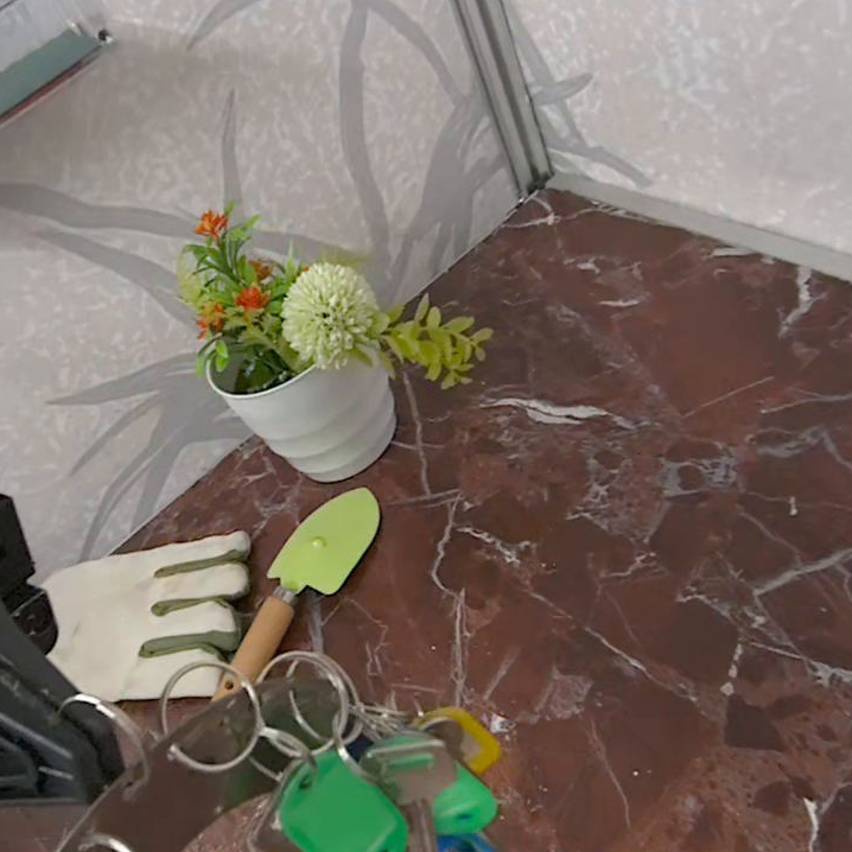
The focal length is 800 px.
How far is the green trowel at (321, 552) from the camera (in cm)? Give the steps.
Physical size ≈ 16.2 cm
Edges: (233, 669), (370, 490)
Size in pixels = √((370 − 233)² + (669 − 490)²) = 225 px
Distance from the camera = focal length × physical size / size in pixels = 800 × 16.2 / 225 = 57.6 cm
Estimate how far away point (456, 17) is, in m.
0.746
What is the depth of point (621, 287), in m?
0.638
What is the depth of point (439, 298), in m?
0.743
